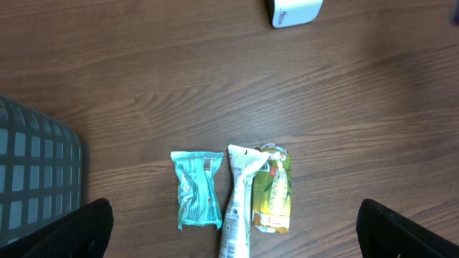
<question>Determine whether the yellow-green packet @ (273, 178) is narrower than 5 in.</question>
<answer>yes</answer>
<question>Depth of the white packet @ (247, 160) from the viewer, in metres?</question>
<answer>The depth is 0.363 m.</answer>
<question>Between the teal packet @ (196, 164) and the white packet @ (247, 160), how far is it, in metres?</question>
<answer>They're about 0.084 m apart.</answer>
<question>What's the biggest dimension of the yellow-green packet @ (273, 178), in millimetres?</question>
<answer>I'd say 138 mm.</answer>
